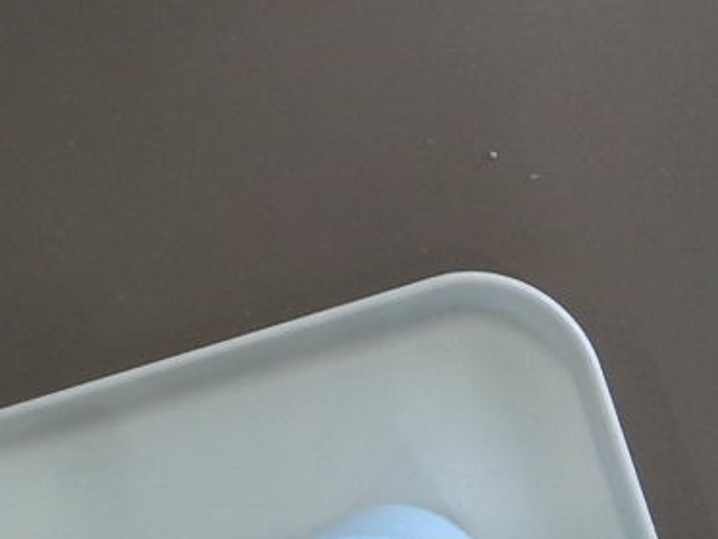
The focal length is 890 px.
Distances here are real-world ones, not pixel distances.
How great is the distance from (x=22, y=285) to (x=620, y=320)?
0.175 m

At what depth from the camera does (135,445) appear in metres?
0.260

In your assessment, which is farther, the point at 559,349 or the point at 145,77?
the point at 145,77

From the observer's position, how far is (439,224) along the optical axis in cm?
25.6

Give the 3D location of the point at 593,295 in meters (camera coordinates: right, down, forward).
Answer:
(0.065, 0.007, 0.251)

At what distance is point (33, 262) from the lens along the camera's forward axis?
26.7 centimetres

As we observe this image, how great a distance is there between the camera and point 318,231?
0.851 ft

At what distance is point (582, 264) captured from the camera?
25.2cm

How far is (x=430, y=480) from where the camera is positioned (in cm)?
25.2

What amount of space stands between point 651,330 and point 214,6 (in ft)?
0.519

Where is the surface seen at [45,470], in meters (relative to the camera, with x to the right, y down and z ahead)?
(-0.092, 0.059, 0.262)

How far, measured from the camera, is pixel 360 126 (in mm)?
260

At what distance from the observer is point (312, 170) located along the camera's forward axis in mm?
260

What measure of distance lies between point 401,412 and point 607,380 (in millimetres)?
57

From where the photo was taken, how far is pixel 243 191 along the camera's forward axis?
262 millimetres

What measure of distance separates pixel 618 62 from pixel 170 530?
0.607 feet

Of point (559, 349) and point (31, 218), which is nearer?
point (559, 349)

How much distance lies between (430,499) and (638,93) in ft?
0.420

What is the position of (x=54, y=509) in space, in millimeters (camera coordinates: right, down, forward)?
(-89, 70, 261)

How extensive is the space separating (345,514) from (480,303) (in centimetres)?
7.0

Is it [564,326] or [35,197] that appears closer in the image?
[564,326]
